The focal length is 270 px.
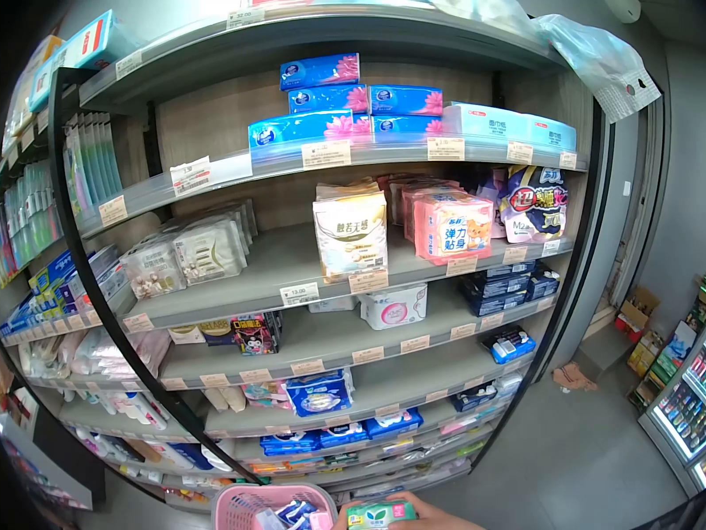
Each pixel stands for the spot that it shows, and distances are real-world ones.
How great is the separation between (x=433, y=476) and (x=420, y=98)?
5.092ft

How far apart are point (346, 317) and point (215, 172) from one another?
14.82 inches

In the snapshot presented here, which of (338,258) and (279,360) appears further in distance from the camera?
(279,360)

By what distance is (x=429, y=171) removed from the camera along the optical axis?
0.659 meters

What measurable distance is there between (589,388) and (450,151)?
2.156 metres

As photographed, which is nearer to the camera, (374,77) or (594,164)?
(594,164)

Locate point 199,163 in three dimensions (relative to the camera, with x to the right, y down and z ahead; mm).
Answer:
(-184, -120, 268)

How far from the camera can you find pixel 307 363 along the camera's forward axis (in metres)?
0.435

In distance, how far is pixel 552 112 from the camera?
1.359 feet

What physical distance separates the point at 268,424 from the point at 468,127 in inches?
28.28

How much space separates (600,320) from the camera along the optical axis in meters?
1.510

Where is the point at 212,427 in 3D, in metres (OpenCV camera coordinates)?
(-0.358, 0.385, 0.512)

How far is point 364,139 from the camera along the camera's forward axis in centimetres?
43.4

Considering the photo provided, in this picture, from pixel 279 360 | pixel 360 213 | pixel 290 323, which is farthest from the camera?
pixel 290 323

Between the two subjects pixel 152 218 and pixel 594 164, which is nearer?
pixel 594 164

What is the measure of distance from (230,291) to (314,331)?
0.191 meters

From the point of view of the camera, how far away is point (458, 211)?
0.358 m

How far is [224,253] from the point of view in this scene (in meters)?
0.413

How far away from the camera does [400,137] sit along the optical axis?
442mm

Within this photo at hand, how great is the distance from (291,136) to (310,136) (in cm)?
2.5

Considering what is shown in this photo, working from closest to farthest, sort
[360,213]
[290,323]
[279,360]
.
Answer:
[360,213] → [279,360] → [290,323]

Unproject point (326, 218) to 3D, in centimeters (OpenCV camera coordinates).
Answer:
(-3.3, -5.7, 33.4)

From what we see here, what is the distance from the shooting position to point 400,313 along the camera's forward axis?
0.488 meters
